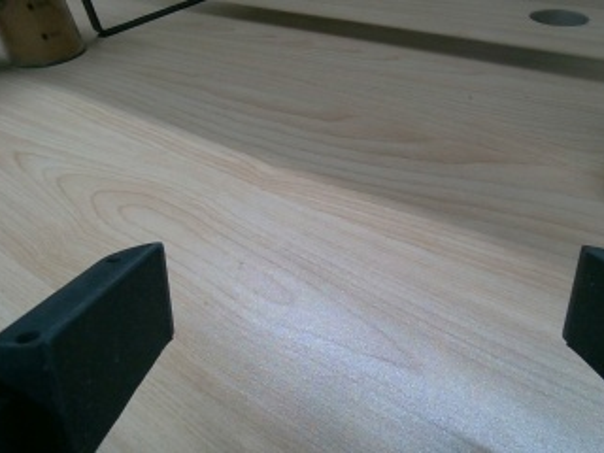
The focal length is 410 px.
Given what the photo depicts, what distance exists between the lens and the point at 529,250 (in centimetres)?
21.0

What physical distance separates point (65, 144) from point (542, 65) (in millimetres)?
430

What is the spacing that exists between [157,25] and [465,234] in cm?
49.7

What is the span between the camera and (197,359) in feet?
0.58

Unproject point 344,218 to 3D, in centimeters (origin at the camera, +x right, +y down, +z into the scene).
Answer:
(2.5, -0.5, 24.0)

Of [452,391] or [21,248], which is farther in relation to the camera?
[21,248]

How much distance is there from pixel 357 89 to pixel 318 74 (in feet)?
0.17

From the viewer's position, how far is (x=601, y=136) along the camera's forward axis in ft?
0.93

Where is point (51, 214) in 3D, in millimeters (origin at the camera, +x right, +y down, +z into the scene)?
(-153, -8, 261)

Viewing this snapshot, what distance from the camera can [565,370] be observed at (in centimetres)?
16.0

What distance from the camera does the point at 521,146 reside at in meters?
0.28

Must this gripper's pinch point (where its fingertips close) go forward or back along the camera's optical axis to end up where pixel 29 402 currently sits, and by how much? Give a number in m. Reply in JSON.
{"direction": "back", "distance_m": 0.052}

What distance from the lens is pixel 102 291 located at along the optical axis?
2.79 inches

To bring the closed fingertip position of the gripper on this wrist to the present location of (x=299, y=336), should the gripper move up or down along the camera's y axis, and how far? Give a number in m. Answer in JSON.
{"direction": "down", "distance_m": 0.043}

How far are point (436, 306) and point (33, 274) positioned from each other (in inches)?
8.18

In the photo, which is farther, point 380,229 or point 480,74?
point 480,74

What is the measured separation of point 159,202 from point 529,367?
0.22 meters

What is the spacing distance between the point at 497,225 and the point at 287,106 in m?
0.20

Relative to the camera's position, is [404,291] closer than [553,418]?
No

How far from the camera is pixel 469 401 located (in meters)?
0.15

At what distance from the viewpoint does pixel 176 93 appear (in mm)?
383

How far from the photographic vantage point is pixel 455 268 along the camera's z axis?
205 millimetres

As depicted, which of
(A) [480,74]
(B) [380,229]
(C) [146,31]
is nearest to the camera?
(B) [380,229]

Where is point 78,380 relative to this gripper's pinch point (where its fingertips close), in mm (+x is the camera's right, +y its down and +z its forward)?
(-50, 16, -48)

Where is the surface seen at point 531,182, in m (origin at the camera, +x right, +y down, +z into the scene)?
(0.146, -0.028, 0.251)

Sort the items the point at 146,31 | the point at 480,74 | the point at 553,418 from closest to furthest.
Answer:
the point at 553,418
the point at 480,74
the point at 146,31

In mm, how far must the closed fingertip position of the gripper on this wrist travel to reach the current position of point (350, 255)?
107
